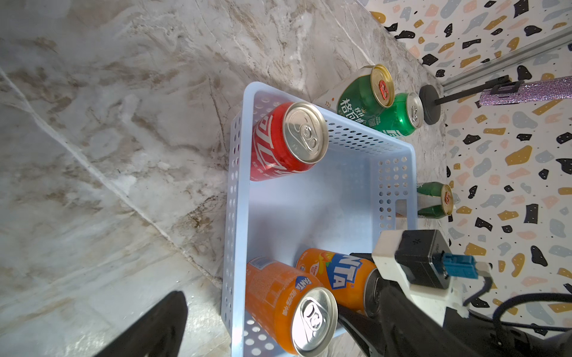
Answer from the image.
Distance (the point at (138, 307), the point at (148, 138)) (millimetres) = 161
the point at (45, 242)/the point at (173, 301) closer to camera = point at (173, 301)
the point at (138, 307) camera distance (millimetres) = 199
